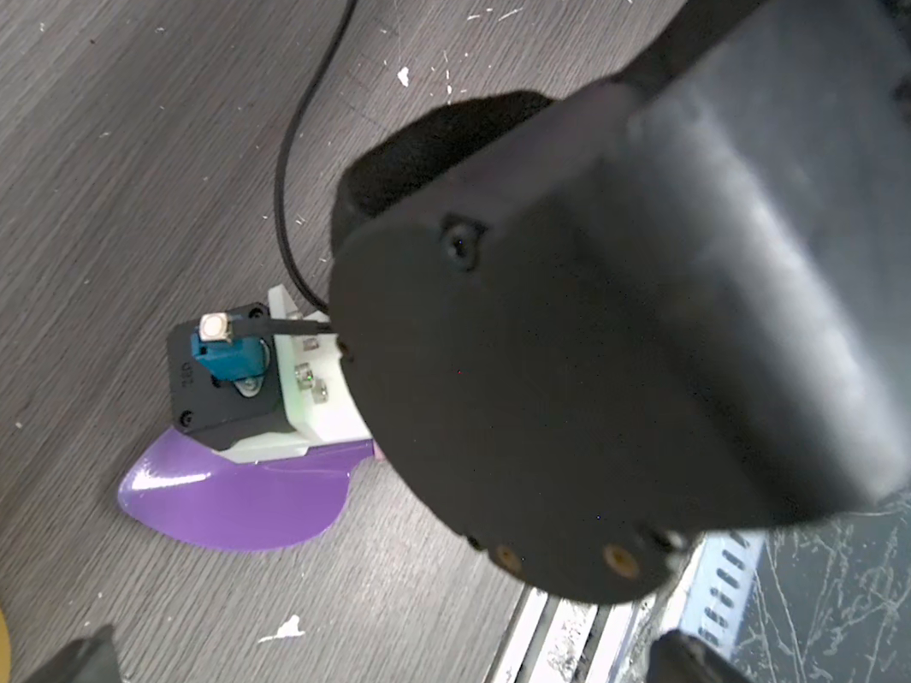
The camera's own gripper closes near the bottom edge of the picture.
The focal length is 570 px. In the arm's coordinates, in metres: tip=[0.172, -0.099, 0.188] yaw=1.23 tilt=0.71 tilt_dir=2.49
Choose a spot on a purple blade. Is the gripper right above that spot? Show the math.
Purple blade: pixel (239, 501)
Spot straight below the gripper: (274, 549)
Error right in the image ≈ -0.016 m
Error up in the image ≈ 0.020 m
Image right, in the arm's axes = (cos(yaw), sin(yaw)) = (cos(1.23), sin(1.23)) = (0.334, 0.942)
Image up, in the arm's axes = (-sin(yaw), cos(yaw)) = (-0.942, 0.334)
Move = error right · image right + error up · image up = -0.016 · (0.334, 0.942) + 0.020 · (-0.942, 0.334) = (-0.024, -0.008) m
Target = tip + move = (0.172, -0.099) + (-0.024, -0.008) = (0.148, -0.107) m
Length of the move = √((-0.024)² + (-0.008)²) = 0.025 m
Lined up (within 0.02 m)? 0.025 ≥ 0.02, so no
